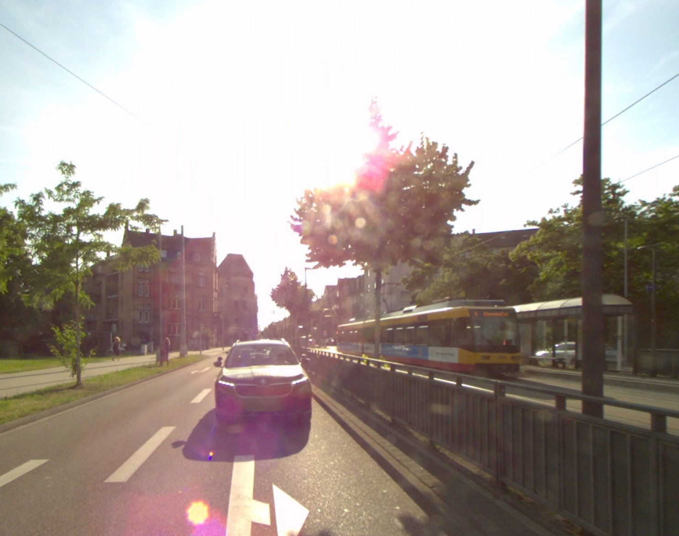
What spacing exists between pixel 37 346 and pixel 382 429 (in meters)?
36.3

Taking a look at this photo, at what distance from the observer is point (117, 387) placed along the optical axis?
40.9 ft

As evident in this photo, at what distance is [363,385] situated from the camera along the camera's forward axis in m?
8.12

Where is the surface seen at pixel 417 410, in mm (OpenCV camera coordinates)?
(981, 1843, 5452)

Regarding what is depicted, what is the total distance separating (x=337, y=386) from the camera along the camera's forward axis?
10.1 metres

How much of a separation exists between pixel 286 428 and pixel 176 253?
5663 centimetres

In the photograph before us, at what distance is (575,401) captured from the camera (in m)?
12.4

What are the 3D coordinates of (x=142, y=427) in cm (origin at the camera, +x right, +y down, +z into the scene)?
(-385, 307, 719)

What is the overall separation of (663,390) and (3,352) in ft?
118

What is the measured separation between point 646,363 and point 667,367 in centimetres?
76

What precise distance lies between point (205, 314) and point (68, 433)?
181 feet

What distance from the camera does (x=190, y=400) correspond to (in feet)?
35.1

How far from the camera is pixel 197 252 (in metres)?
60.3

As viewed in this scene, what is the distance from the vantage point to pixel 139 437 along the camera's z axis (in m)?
6.43

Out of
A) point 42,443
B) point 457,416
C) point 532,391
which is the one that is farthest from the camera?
point 532,391

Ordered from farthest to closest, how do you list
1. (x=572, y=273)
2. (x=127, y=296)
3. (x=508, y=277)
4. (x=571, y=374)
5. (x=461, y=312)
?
1. (x=127, y=296)
2. (x=508, y=277)
3. (x=572, y=273)
4. (x=461, y=312)
5. (x=571, y=374)

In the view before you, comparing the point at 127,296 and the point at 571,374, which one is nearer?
the point at 571,374

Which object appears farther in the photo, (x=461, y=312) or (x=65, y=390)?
(x=461, y=312)

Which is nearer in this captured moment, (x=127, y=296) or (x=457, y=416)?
(x=457, y=416)

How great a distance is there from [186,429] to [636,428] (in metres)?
8.45

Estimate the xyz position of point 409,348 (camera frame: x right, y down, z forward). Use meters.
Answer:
(3.63, 4.43, 23.39)

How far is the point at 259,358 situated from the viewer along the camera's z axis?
8.23 meters

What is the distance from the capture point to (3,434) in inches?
236
